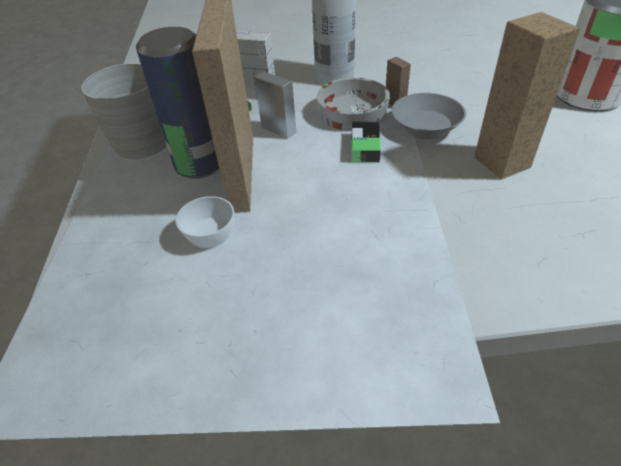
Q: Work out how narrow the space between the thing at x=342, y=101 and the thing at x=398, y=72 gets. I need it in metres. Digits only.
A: 0.004
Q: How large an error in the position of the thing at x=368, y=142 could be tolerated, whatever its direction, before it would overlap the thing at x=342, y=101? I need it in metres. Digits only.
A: 0.004
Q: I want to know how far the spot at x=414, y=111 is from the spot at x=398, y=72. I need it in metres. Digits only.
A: 0.047
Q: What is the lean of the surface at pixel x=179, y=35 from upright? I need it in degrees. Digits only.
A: 90
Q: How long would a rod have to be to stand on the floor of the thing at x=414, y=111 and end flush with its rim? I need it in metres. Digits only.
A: 0.015
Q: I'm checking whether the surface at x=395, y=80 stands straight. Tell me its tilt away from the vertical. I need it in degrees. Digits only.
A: 1
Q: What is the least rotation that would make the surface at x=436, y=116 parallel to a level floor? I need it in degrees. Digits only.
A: 2
